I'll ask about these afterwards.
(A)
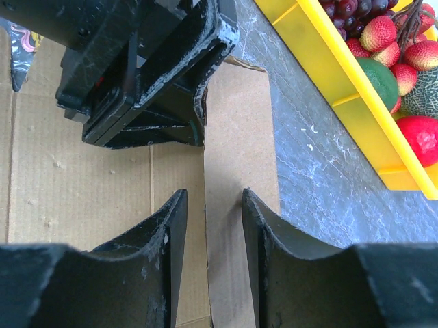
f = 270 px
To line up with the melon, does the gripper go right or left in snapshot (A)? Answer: right
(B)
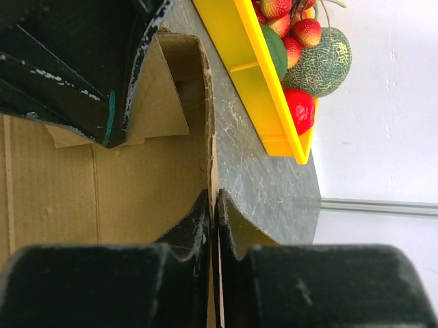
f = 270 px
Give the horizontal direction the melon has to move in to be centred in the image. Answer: left
